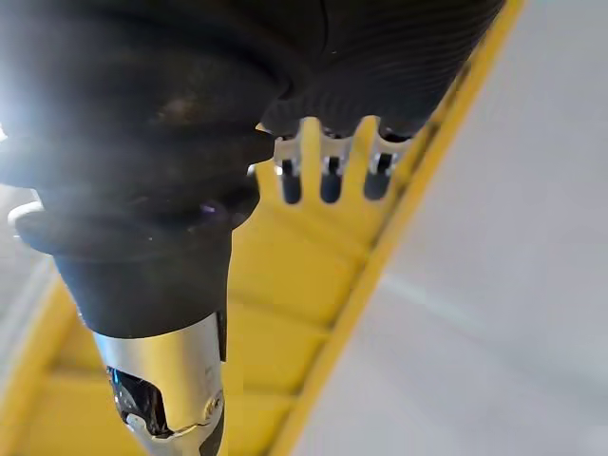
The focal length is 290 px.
Could you estimate how far the point at x=418, y=77 is from the camera in centimeters?
7
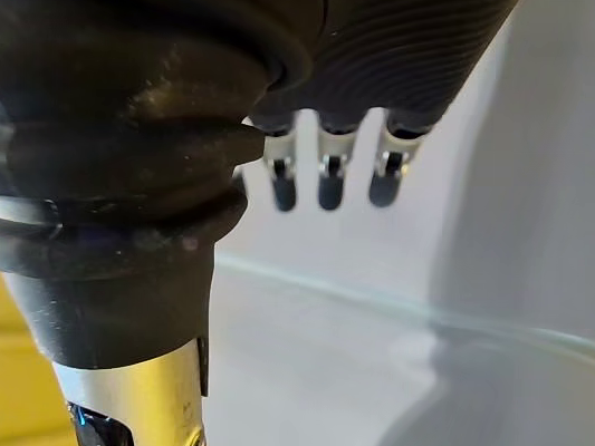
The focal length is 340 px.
Could you estimate how far the point at x=190, y=274 is from the camera in centimeters?
7
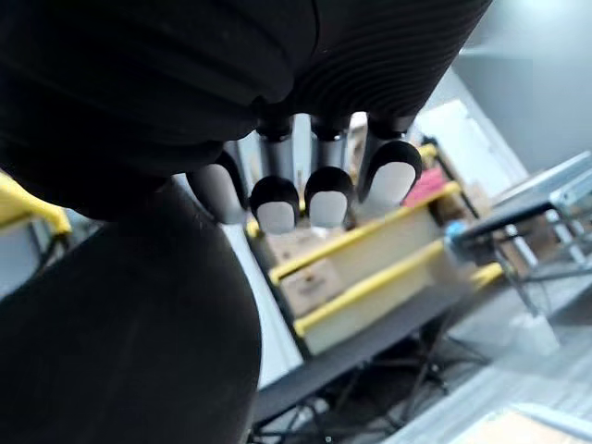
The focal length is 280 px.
Could you estimate how far the point at x=456, y=400 is from the camera in centimeters?
117
